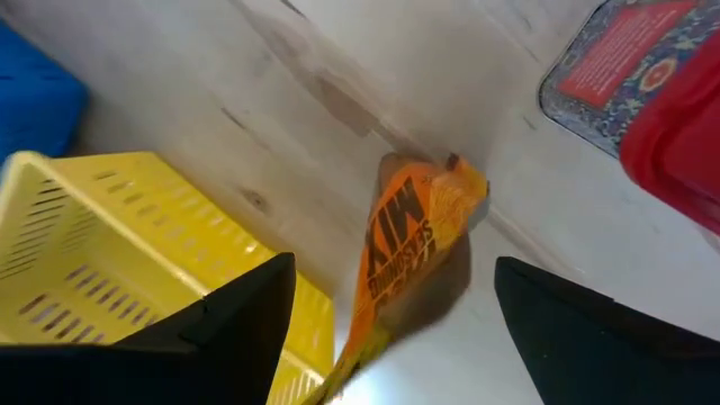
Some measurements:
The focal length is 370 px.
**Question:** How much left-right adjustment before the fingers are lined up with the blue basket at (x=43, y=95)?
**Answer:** Left by 0.138 meters

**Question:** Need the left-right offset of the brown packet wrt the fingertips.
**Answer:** Left by 0.002 meters

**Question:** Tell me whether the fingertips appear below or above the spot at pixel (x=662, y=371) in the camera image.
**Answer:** Above

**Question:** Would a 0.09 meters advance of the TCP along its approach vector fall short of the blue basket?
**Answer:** No

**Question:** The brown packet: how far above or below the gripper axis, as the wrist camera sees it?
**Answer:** Down by 0.005 meters

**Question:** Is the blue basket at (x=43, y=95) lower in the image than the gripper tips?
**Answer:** No

